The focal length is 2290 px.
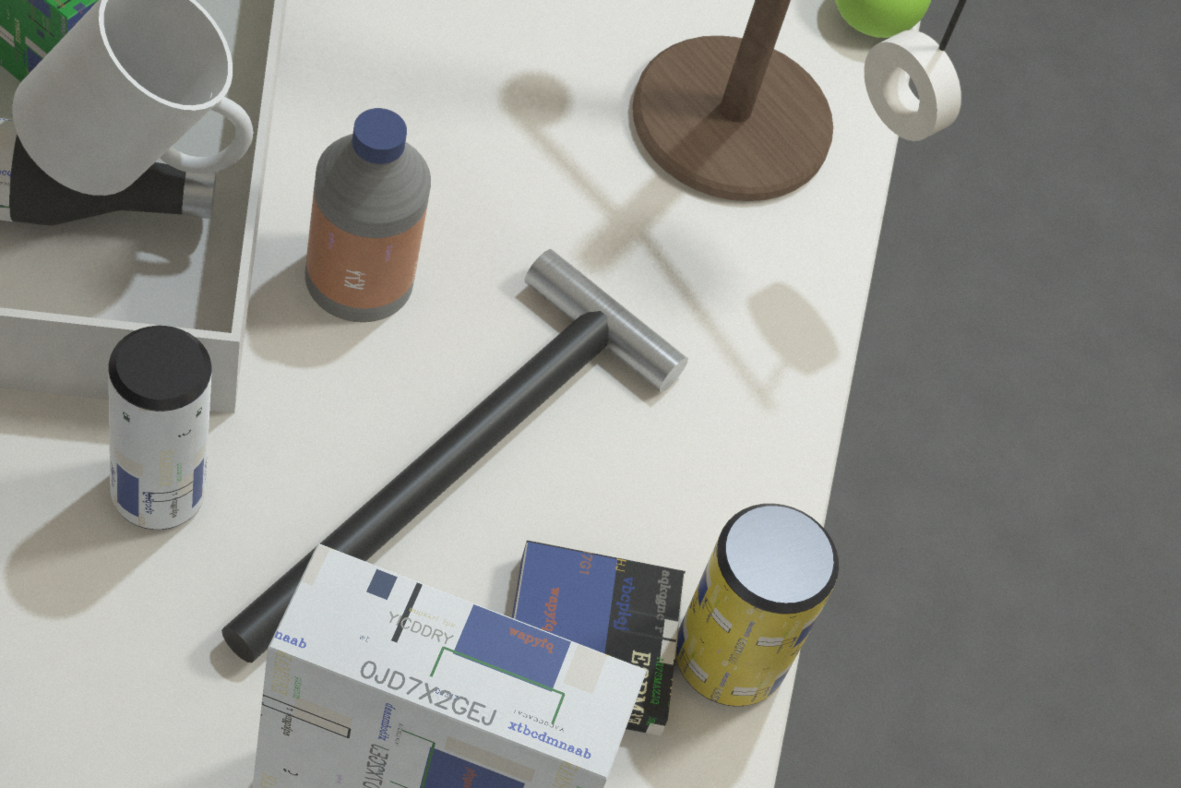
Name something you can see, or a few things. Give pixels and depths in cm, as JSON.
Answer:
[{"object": "bottle", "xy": [367, 220], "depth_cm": 130.6}]

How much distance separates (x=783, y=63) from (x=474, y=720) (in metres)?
0.663

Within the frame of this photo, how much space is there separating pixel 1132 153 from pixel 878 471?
21.23 inches

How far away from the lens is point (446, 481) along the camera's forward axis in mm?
1318

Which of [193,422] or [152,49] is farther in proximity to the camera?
[152,49]

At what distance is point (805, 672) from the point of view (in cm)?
209.2

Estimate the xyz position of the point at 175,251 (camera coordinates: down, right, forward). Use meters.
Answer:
(-0.086, -0.252, 1.392)

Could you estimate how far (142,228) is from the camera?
1.397m

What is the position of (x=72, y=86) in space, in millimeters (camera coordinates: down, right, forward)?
(-171, -288, 1275)

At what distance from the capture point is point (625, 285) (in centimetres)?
143.8

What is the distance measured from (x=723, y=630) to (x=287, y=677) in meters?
0.278

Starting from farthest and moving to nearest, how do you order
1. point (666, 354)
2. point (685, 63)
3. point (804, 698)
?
1. point (804, 698)
2. point (685, 63)
3. point (666, 354)

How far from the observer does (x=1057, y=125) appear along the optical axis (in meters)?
2.510

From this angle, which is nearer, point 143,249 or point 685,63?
point 143,249

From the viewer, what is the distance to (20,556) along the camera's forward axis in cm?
126.8

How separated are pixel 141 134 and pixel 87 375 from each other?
0.466 feet

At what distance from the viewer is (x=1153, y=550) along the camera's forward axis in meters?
2.228

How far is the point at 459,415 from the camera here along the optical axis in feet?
4.481
